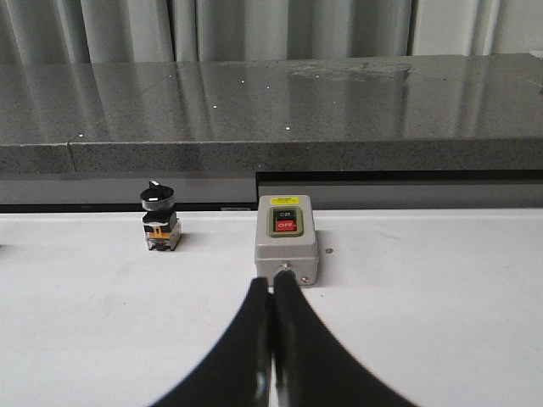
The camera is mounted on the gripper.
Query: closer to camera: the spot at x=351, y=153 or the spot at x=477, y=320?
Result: The spot at x=477, y=320.
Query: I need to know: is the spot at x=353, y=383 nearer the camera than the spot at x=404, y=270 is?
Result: Yes.
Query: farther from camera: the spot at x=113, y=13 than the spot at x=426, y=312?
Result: Yes.
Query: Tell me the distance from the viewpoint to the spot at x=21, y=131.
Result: 54.6 centimeters.
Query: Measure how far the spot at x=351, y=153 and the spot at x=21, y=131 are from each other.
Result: 42.2 centimeters.
